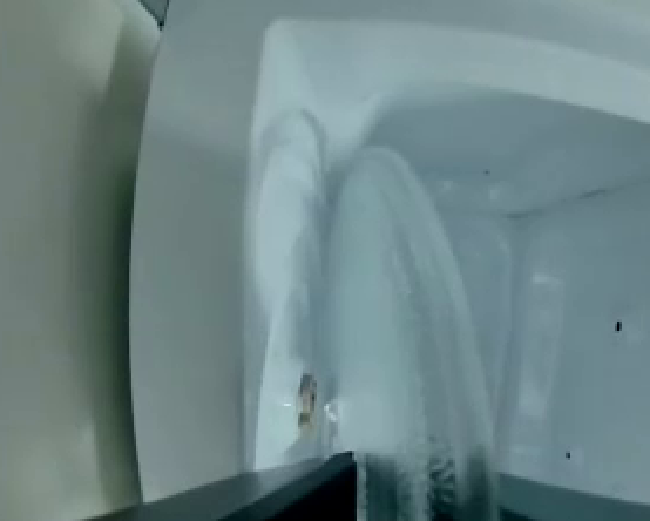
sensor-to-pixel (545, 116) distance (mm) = 133
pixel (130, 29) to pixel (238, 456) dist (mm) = 125
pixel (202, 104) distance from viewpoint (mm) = 78
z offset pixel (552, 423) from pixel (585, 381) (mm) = 32
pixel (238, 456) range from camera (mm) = 78
